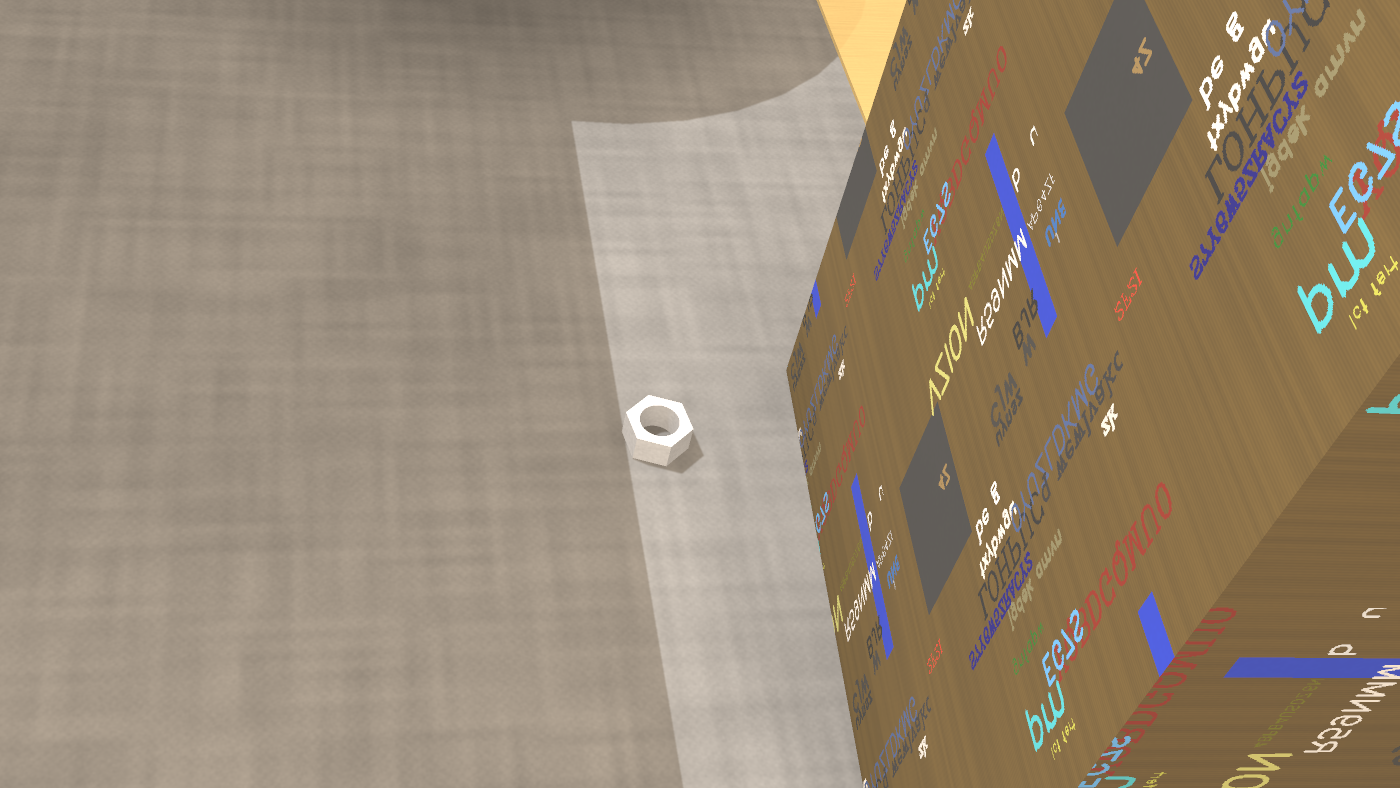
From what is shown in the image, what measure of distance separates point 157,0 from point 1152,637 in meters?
0.323

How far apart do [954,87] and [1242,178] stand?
95 mm

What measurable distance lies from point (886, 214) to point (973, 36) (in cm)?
4.8

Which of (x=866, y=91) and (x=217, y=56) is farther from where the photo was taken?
(x=866, y=91)

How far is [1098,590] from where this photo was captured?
0.665 feet

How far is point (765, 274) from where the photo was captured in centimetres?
38.3

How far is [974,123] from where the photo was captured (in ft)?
0.827

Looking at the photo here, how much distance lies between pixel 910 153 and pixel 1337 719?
125 millimetres

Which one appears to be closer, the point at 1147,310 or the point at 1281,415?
the point at 1281,415

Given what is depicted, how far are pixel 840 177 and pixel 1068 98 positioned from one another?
196mm

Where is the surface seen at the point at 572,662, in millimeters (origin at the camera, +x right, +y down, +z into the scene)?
(-24, 51, 302)

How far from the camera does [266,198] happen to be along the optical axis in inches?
14.56

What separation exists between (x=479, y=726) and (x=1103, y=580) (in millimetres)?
132

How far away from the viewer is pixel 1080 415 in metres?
0.210

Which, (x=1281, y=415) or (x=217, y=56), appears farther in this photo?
(x=217, y=56)

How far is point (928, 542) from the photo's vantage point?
0.870 feet

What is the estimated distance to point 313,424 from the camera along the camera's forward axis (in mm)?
328

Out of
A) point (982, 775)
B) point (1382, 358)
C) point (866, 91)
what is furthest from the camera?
point (866, 91)

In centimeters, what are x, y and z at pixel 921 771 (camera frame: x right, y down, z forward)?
(3.7, 6.3, 26.4)

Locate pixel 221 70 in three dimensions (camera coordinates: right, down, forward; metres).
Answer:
(-0.120, -0.081, 0.397)

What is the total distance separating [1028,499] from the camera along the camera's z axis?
22.6cm

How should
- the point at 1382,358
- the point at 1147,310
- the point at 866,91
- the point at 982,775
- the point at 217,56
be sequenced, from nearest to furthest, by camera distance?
the point at 1382,358 → the point at 1147,310 → the point at 982,775 → the point at 217,56 → the point at 866,91

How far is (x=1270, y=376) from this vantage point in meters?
0.166
